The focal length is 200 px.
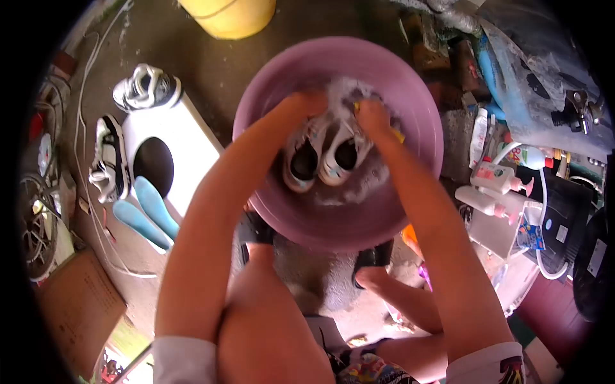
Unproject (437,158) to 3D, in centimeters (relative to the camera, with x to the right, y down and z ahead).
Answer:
(28.7, -9.8, 41.5)

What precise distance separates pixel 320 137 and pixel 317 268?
1.424 feet

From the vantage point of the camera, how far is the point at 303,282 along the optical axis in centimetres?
66.2

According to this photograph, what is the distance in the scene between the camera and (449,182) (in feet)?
1.58

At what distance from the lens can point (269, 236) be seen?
51.9cm

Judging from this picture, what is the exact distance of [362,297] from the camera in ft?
2.44

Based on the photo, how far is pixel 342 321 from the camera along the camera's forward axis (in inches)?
31.18

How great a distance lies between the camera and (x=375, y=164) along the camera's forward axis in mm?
531

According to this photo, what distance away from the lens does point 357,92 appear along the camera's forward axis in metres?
0.46

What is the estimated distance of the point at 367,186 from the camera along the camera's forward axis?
54.5 cm

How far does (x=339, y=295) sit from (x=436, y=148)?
2.057ft

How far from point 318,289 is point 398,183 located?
0.54 meters

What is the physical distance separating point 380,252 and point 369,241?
0.19m

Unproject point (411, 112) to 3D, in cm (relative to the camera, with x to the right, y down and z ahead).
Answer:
(23.1, -21.8, 42.5)

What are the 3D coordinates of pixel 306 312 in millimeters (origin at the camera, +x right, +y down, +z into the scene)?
(-58, 470, 720)

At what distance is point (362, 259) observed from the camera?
2.122 feet

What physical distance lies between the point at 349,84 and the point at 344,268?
587 mm
